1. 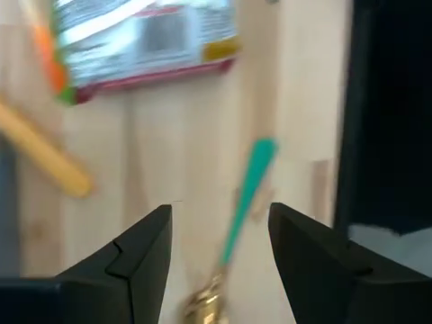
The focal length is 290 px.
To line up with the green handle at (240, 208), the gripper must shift right.
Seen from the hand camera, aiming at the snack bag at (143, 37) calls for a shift up.
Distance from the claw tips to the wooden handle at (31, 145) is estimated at 16.2 centimeters.
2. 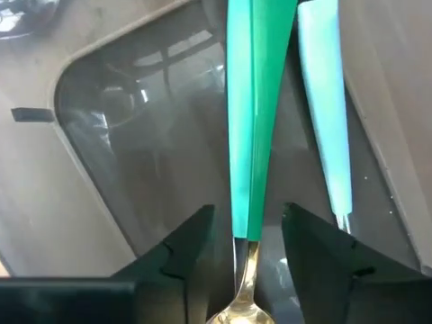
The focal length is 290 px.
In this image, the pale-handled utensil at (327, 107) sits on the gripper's right.
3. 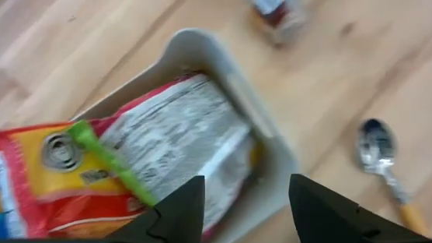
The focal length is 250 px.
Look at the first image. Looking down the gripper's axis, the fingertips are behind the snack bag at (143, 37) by 9.0 centimeters.
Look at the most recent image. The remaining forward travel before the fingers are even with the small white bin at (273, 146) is 8.0 centimeters.
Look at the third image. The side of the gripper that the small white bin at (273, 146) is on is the right.
